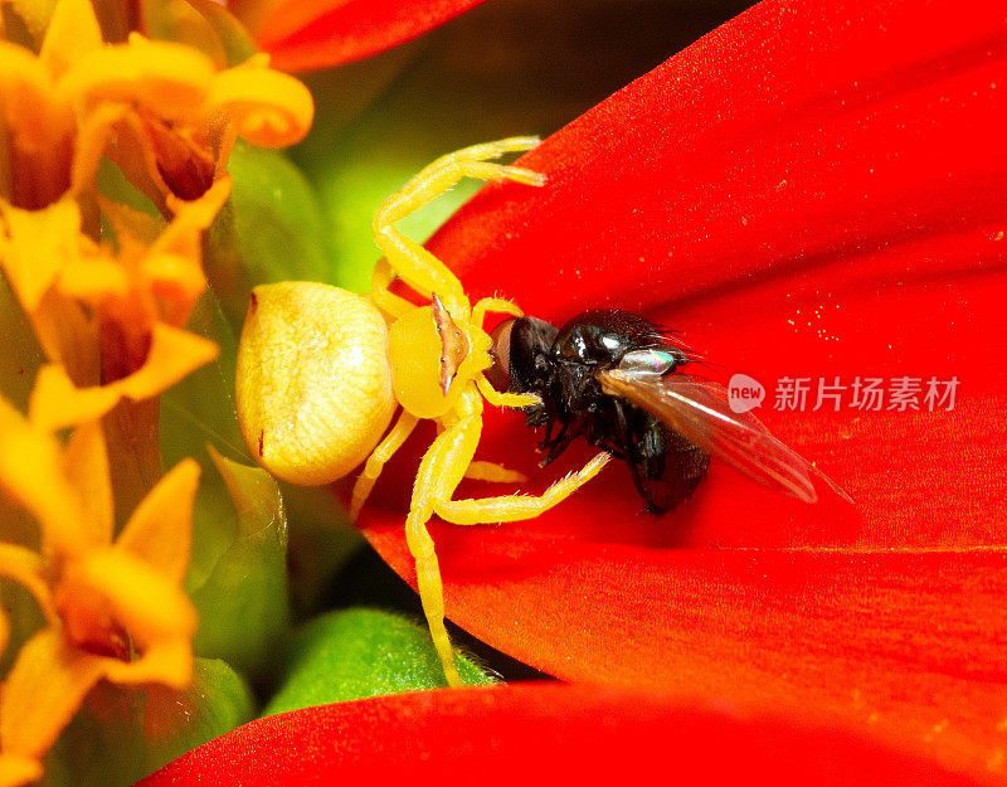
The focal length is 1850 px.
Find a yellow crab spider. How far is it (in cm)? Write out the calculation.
Pixel: (388, 368)
Endpoints: (384, 202), (452, 685)
Apparent span = √((452 − 384)² + (685 − 202)²) = 488 px
True span ≈ 1.1 cm
Distance from the camera = focal length × true span / apparent span = 1850 × 1.1 / 488 = 4.2 cm
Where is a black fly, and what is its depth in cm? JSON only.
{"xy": [638, 406], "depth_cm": 4.0}
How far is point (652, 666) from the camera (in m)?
0.035
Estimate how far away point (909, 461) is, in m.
0.037
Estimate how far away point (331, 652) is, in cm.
3.9
